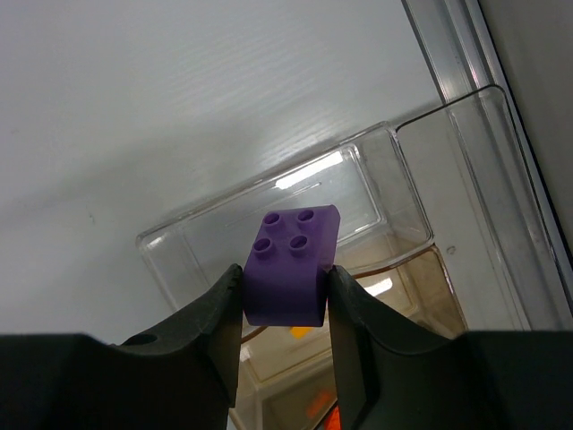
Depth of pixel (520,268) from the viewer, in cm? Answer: around 30 cm
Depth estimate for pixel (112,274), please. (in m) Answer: around 0.25 m
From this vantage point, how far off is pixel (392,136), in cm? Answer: around 27 cm
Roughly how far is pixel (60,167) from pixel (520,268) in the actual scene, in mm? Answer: around 366 mm
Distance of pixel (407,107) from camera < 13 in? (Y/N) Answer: Y
